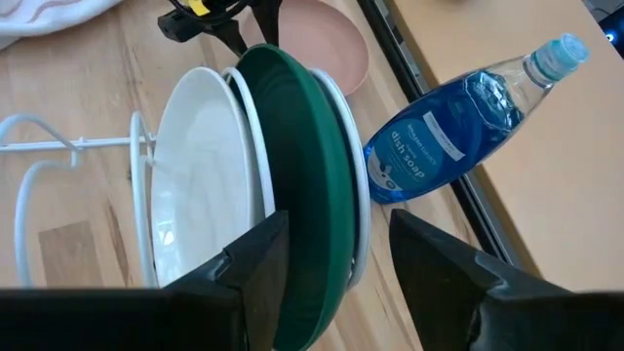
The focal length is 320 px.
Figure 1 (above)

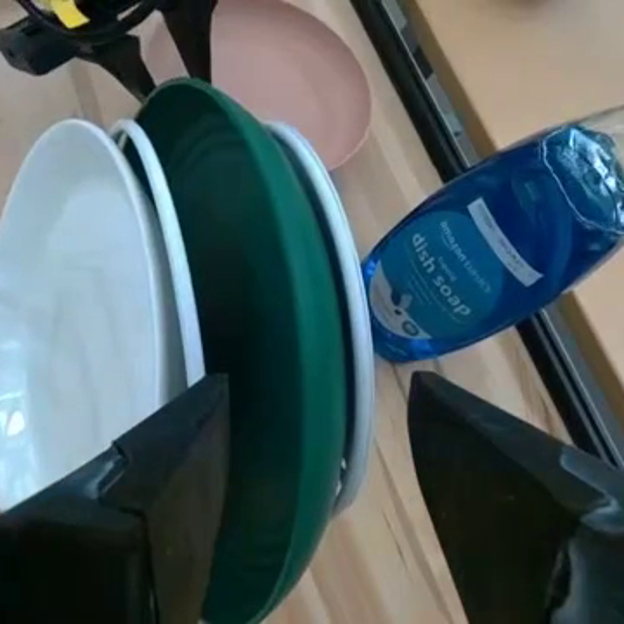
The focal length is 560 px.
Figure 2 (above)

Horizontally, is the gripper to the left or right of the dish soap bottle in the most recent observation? left
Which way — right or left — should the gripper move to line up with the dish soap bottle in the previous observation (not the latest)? right
